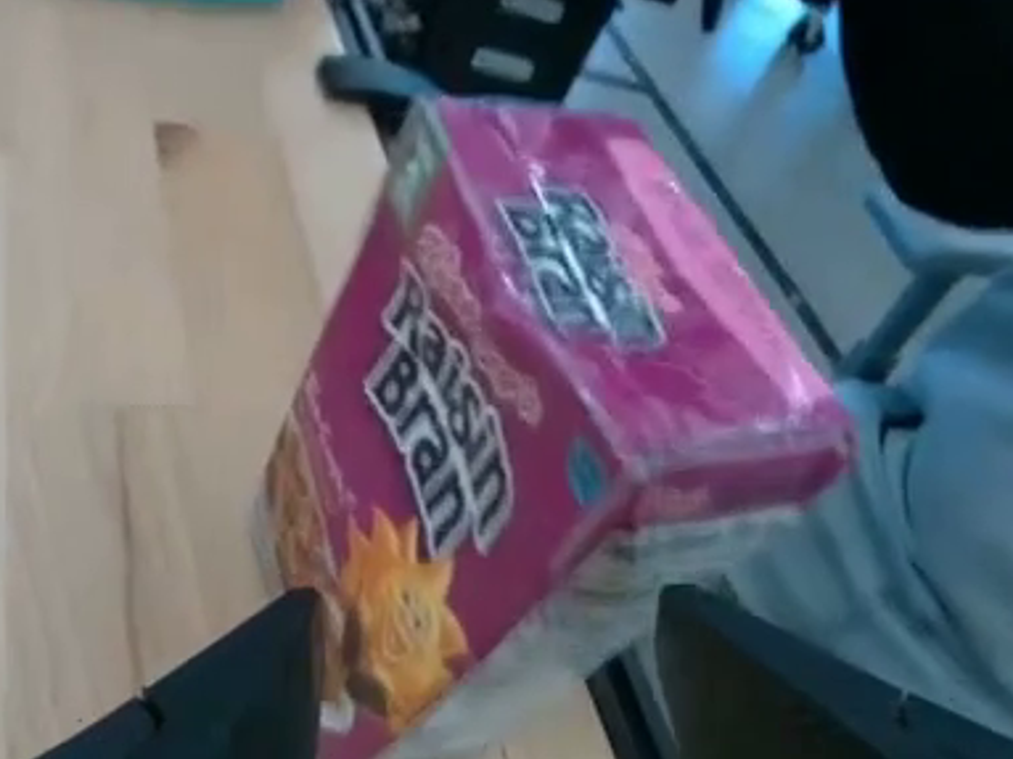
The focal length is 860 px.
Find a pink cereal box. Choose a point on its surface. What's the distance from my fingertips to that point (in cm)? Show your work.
Where the fingertips would meet: pixel (486, 616), depth ~ 11.0 cm
Pink cereal box: pixel (567, 421), depth ~ 10.2 cm
Ahead = object depth - fingertip depth = 10.2 - 11.0 = -0.8 cm
Right of the fingertips ~ 0.9 cm
Down from the fingertips ~ -2.4 cm
Total distance = sqrt(ahead**2 + right**2 + down**2) = sqrt((-0.8)**2 + 0.9**2 + (-2.4)**2) = 2.7 cm
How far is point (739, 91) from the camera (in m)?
2.881
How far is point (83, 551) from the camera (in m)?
0.193
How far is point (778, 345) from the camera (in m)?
0.111
